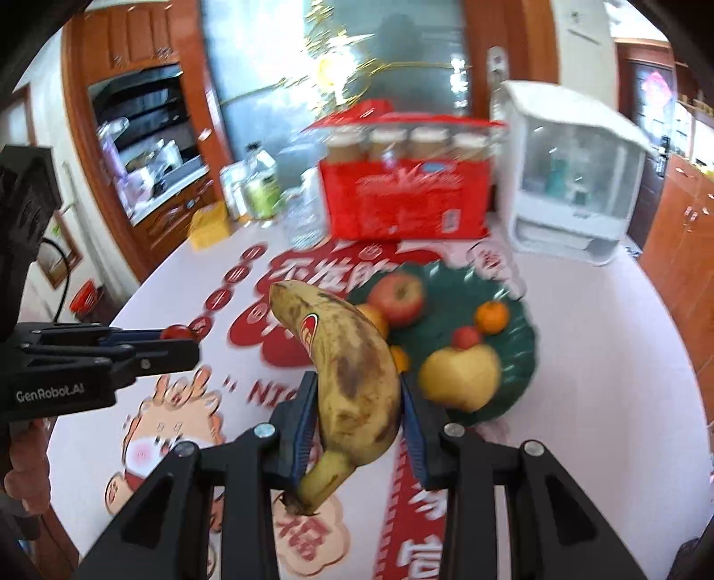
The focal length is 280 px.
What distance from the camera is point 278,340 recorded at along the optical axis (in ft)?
1.13

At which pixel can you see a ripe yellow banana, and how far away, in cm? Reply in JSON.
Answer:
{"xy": [352, 370], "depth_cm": 9.5}

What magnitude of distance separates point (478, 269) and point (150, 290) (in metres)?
0.66

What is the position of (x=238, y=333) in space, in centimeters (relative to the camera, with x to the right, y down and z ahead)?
(-16.9, 3.8, 36.1)

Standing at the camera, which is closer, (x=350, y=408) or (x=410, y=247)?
(x=350, y=408)

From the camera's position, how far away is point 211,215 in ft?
1.97

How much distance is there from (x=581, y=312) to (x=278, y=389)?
433mm

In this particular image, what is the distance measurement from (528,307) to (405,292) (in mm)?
190

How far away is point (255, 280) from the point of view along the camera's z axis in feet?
1.46

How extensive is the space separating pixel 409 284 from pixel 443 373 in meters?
0.12

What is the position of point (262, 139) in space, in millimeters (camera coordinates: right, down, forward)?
(-239, -418, 557)

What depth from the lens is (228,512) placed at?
1.75 inches

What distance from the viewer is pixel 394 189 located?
1.303ft

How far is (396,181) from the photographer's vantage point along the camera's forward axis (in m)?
0.39

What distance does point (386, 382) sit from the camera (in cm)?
9.6

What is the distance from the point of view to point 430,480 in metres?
0.07

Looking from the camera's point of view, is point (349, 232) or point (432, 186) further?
point (349, 232)

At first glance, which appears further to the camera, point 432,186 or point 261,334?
point 432,186
